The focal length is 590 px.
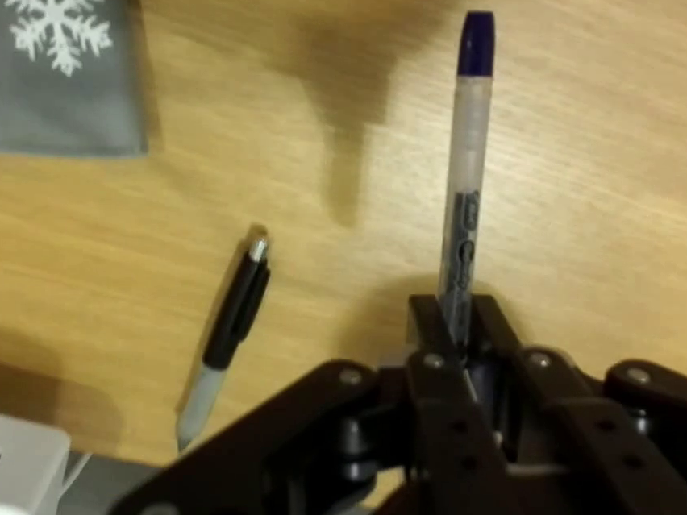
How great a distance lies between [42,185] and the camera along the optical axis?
0.818ft

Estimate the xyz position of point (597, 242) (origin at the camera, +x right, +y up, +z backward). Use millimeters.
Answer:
(117, 7, -272)

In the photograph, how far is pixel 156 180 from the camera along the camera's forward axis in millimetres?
249

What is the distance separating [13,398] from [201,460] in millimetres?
264

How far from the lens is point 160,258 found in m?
0.269

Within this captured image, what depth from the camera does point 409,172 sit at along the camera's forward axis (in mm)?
250

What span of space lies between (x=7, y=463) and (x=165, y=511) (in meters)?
0.201

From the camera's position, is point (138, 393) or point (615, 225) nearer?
point (615, 225)

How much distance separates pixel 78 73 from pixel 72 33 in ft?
0.043

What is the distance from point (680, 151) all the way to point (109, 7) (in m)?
0.228

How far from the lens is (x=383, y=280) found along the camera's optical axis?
0.279 meters

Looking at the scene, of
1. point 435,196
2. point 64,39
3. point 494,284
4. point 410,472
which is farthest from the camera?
point 494,284

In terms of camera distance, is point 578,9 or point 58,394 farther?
point 58,394

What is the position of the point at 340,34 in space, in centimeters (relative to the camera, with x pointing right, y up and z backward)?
(-0.1, 8.3, -22.1)

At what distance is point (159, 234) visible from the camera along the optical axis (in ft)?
0.861

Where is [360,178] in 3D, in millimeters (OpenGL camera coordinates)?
(7, 33, -251)

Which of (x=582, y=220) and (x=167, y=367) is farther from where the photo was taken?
(x=167, y=367)

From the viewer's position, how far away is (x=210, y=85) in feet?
0.752

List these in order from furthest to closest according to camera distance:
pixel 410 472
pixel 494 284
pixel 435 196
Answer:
pixel 494 284, pixel 435 196, pixel 410 472

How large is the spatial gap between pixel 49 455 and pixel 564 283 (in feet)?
0.807

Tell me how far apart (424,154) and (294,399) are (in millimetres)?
157

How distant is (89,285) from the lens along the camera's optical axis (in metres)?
0.275

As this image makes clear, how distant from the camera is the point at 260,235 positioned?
263 mm
